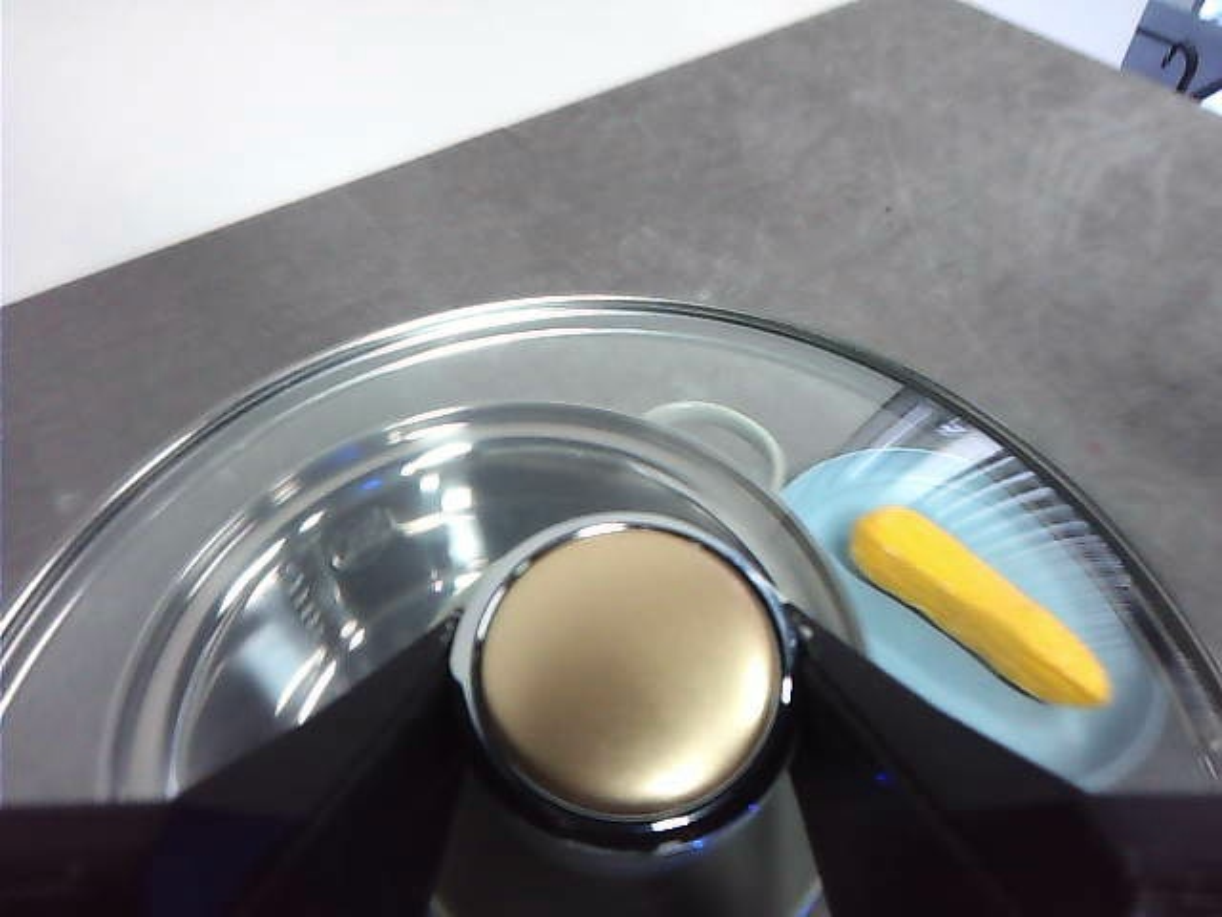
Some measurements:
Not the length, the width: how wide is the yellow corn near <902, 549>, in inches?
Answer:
1.5
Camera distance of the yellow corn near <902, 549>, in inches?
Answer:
17.2
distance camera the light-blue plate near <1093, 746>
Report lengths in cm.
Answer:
39.6
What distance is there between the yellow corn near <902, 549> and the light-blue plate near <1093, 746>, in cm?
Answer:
11.9
